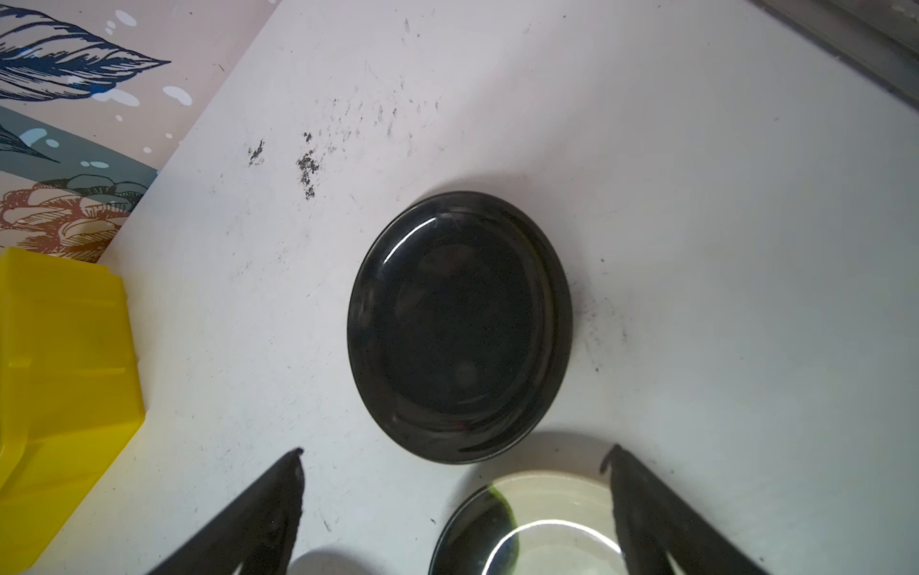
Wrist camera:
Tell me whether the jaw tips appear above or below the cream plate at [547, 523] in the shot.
Above
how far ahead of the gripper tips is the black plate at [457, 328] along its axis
4.3 in
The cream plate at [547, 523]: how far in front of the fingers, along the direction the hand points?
1.2 in
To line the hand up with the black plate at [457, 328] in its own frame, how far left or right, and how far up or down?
Right 0.1 in, down 1.2 in
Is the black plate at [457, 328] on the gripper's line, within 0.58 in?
No
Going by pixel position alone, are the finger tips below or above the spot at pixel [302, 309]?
Below
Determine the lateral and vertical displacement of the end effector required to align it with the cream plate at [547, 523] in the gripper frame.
Right 1.8 in, down 3.3 in
